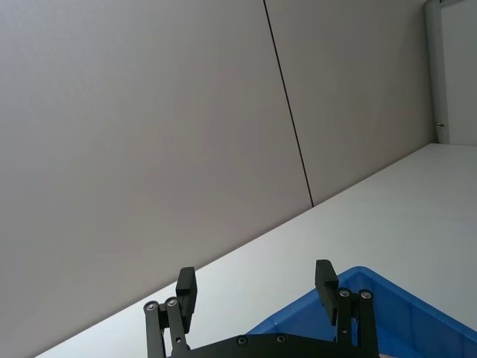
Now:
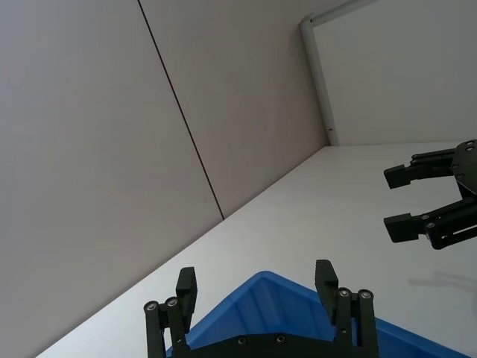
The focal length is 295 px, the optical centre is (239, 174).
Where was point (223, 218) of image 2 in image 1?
[312, 205]
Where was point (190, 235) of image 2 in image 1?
[280, 216]
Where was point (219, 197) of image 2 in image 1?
[311, 184]
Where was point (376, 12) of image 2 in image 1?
out of view
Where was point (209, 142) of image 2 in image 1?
[309, 129]
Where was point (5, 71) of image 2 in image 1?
[148, 58]
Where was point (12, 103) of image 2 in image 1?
[150, 85]
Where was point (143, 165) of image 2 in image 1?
[246, 146]
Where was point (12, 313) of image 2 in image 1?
[137, 257]
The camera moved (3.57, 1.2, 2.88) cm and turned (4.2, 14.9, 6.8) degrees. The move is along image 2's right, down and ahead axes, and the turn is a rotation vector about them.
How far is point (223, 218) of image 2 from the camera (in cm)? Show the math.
In image 1: (312, 205)
Lens distortion: small
With the camera's turn undone = (312, 205) rotated by (-4.2, -14.9, -6.8) degrees = (239, 222)
Disparity in x = 239 − 223 = 16 px
Pixels from centre = 239 − 239 = 0 px
Depth = (focal length × move right − pixels from centre × move ahead) / disparity = (295 × 3.57 − 0 × 2.88) / 16 = (1053.15 − 0) / 16 = 1053.15 / 16 = 65.8 cm
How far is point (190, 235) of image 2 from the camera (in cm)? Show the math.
In image 1: (280, 216)
Lens distortion: small
With the camera's turn undone = (280, 216) rotated by (-4.2, -14.9, -6.8) degrees = (209, 238)
Disparity in x = 209 − 190 = 19 px
Pixels from centre = 209 − 239 = -30 px
Depth = (focal length × move right − pixels from centre × move ahead) / disparity = (295 × 3.57 − (-30) × 2.88) / 19 = (1053.15 − (-86.4)) / 19 = 1139.55 / 19 = 60.0 cm
